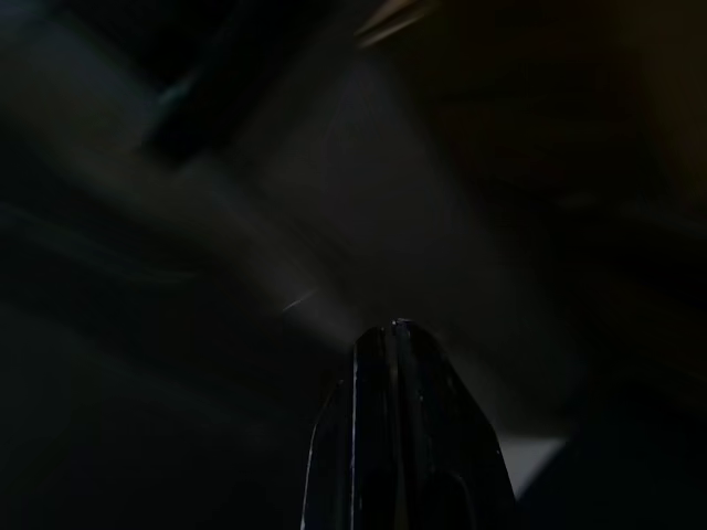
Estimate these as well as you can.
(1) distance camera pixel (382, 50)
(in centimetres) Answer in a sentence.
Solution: Relative to the camera, pixel (382, 50) sits at a depth of 48.7 centimetres.
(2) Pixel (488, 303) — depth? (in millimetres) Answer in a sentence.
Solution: Looking through the camera, pixel (488, 303) is about 815 millimetres away.
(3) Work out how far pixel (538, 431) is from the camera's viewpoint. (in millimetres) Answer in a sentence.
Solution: The depth of pixel (538, 431) is 825 millimetres.
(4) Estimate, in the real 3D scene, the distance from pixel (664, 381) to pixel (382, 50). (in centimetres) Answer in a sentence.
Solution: Pixel (664, 381) and pixel (382, 50) sit about 77.4 centimetres from each other.
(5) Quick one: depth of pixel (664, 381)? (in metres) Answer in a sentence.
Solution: Pixel (664, 381) lies at roughly 0.816 metres from the camera.
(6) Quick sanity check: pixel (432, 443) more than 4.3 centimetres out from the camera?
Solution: yes
